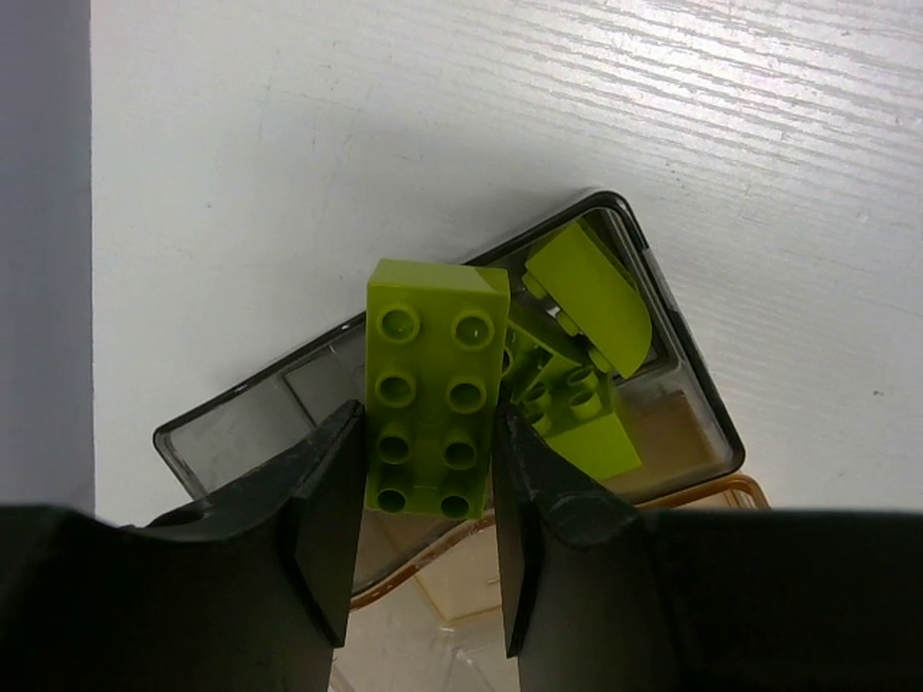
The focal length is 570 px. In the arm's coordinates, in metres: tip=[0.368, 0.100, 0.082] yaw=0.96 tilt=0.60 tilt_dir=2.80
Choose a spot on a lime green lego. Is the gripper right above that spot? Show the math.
Lime green lego: pixel (437, 316)
Spot straight below the gripper: (430, 415)
Offset right in the picture: about 0.006 m
Offset up in the picture: about 0.032 m
Picture right, in the arm's axes = (cos(yaw), sin(yaw)) = (cos(0.96), sin(0.96)) = (0.574, 0.819)
Picture up, in the arm's axes = (-sin(yaw), cos(yaw)) = (-0.819, 0.574)
Move = offset right * picture right + offset up * picture up = 0.006 * (0.574, 0.819) + 0.032 * (-0.819, 0.574) = (-0.023, 0.023) m
Goal = tip + move = (0.368, 0.100) + (-0.023, 0.023) = (0.345, 0.123) m
Distance to move = sqrt((-0.023)^2 + 0.023^2) = 0.033 m
Lined up (within 0.02 m)? 0.033 >= 0.02, so no
